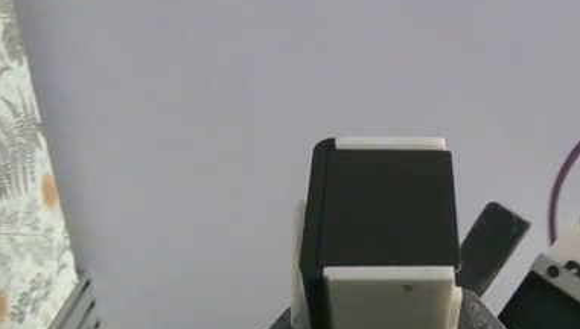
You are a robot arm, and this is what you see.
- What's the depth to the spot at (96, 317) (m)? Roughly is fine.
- 0.88 m.
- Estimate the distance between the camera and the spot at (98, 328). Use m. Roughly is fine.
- 0.89 m.
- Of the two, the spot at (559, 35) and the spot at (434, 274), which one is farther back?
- The spot at (559, 35).
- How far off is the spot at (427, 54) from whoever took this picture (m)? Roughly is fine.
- 0.77 m.
